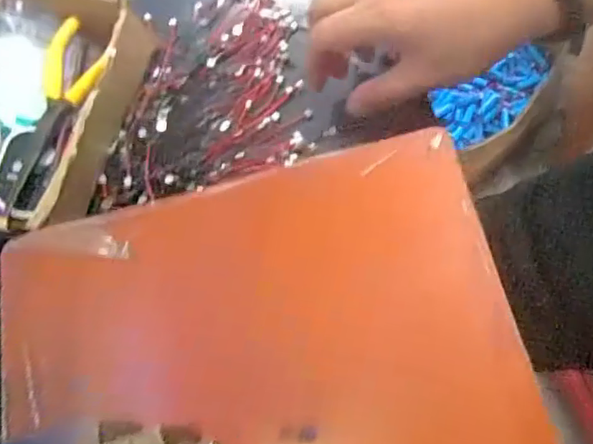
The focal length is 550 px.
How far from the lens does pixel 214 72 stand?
41.5 cm

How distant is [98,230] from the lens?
0.857 feet

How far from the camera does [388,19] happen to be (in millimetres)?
303

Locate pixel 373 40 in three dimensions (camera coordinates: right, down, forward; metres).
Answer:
(0.045, -0.106, 0.314)

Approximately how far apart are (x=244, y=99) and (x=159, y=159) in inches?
2.77

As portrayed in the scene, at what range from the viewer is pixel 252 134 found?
39.4 cm

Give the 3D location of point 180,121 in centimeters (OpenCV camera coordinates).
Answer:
(-7.7, -7.1, 40.7)

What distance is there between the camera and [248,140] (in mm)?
394

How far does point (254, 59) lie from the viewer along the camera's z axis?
0.410 meters

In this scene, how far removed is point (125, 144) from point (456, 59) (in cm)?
23.4

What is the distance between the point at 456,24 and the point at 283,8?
163 millimetres

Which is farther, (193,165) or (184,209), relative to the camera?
(193,165)

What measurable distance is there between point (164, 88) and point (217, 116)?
47 millimetres

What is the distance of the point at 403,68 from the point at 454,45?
33 mm

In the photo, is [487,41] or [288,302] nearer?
[288,302]

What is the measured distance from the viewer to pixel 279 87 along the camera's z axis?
0.401m

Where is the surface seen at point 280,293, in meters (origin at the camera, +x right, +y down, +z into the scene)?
(-0.006, 0.034, 0.269)

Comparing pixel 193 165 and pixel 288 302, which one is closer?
pixel 288 302

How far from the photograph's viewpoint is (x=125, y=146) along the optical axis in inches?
16.06

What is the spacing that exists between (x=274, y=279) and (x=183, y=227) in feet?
0.156

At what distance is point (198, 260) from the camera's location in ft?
0.853

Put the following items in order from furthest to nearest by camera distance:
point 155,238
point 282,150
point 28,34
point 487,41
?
point 28,34 > point 282,150 > point 487,41 > point 155,238

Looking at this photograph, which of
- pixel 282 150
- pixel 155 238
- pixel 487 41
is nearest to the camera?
pixel 155 238
